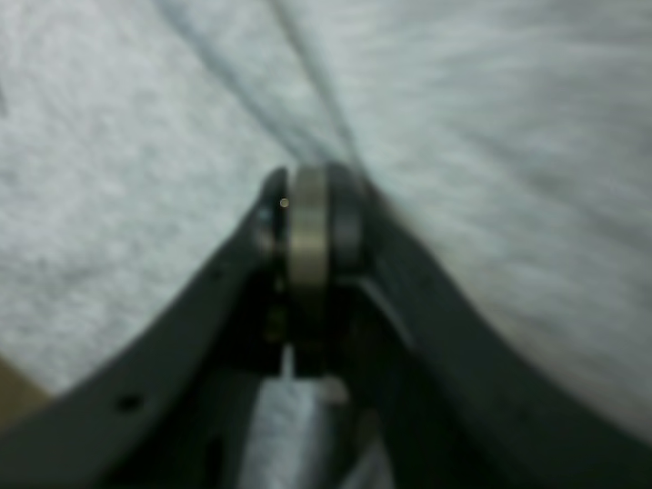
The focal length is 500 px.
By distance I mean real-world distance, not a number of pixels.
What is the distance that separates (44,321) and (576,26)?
186mm

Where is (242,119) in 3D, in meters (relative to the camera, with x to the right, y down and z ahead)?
(-0.024, -0.035, 0.140)

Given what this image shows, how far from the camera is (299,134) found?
0.13m

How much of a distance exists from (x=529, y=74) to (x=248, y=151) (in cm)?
7.5

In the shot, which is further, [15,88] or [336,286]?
[15,88]

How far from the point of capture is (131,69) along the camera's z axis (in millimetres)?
151

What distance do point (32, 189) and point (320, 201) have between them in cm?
12.9

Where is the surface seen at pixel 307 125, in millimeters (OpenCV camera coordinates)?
(-5, -32, 133)

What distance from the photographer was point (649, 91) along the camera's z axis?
104 mm

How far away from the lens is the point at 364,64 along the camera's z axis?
125 mm

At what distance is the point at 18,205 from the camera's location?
0.18 meters

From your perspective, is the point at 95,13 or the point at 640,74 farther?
the point at 95,13

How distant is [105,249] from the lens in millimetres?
164

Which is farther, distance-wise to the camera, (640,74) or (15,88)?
(15,88)

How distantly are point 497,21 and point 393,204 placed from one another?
0.05 metres

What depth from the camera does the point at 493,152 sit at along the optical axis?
117 millimetres

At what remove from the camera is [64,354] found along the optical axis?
17.5 cm

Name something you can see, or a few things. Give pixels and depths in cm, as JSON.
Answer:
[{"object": "shirt", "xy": [555, 131], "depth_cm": 11.2}]
